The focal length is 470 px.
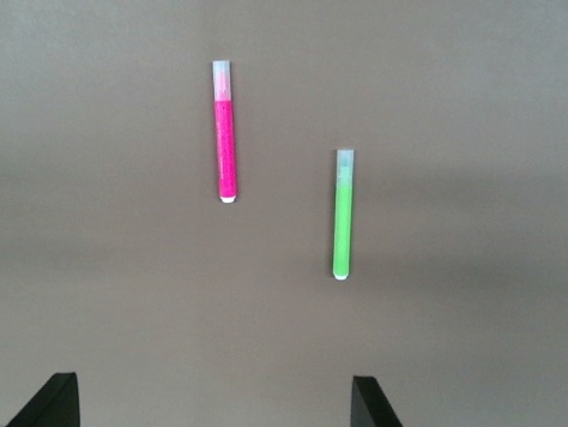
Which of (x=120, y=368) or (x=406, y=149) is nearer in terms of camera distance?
(x=406, y=149)

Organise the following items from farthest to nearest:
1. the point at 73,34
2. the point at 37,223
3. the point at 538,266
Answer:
1. the point at 538,266
2. the point at 37,223
3. the point at 73,34

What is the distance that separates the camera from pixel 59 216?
1.511ft

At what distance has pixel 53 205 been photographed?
457 mm

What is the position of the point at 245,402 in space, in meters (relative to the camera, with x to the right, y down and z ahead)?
(-0.045, 0.217, 0.527)

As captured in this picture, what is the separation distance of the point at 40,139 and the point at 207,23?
0.652 ft

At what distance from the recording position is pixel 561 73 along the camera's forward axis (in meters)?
0.440

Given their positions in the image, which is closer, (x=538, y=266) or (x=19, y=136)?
(x=19, y=136)

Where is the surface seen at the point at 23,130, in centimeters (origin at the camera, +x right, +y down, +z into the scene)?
(-25.5, -8.2, 43.6)

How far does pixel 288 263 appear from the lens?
0.482 metres

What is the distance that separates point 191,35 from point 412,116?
219mm

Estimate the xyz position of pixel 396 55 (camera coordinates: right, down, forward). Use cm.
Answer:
(10.1, -14.3, 43.1)

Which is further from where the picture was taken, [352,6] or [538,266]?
[538,266]

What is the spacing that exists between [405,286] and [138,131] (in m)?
0.314

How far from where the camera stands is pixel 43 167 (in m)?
0.446

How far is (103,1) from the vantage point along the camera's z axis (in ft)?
1.340

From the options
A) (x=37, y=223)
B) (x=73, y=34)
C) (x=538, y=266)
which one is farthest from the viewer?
(x=538, y=266)

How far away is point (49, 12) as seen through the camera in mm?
409

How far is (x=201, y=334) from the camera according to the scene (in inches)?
19.74

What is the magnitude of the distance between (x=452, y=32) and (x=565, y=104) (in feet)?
0.418

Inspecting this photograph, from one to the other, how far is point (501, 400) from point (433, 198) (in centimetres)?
25.4

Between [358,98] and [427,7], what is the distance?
9.7 centimetres

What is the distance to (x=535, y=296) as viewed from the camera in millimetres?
501
